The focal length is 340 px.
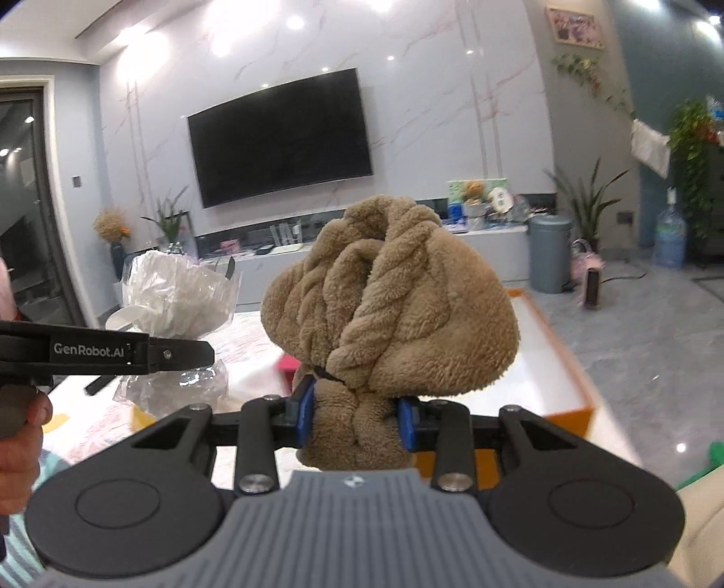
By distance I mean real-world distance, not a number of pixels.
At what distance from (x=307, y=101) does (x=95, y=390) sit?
1.85m

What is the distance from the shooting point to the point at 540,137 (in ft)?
5.56

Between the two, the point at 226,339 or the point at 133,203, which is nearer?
the point at 226,339

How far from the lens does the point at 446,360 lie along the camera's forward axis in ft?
0.31

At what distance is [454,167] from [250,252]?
1.41 metres

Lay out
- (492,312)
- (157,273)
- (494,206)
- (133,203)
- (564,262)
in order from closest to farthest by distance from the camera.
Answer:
(492,312), (157,273), (564,262), (494,206), (133,203)

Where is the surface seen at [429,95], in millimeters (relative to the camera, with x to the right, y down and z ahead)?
(423, -1257, 1711)

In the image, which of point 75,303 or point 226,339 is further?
point 75,303

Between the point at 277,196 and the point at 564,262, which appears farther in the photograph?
the point at 277,196

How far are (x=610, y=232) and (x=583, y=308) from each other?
936 mm

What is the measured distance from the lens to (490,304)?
0.09 meters

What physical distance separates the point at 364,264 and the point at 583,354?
1.31 meters

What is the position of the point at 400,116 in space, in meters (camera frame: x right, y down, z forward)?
(0.254, -1.131, 1.790)

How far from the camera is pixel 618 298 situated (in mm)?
1396

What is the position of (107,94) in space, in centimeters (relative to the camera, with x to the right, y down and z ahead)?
(-217.2, -184.0, 188.8)

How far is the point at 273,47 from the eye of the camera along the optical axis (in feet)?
5.52

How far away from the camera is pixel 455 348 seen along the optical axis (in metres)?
0.09

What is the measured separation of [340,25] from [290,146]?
0.89 metres

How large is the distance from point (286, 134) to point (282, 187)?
33.7cm

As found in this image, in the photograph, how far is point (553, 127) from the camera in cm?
164.9

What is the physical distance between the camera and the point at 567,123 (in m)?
1.61

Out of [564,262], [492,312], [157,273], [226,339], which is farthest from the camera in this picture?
[564,262]

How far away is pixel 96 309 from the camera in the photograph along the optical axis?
2283 mm
